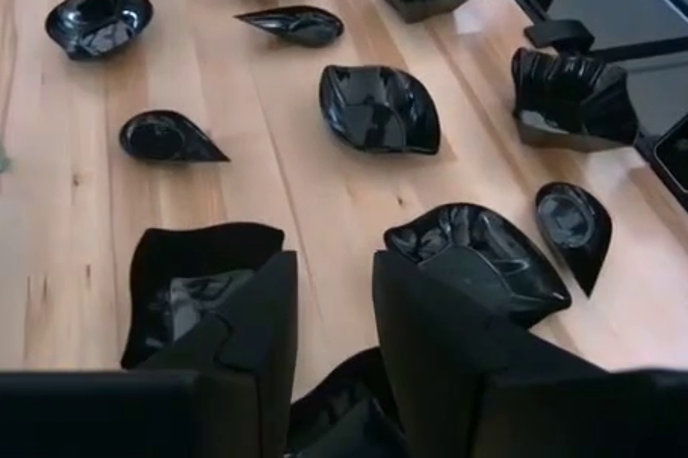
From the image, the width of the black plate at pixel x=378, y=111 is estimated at 3.3 in.
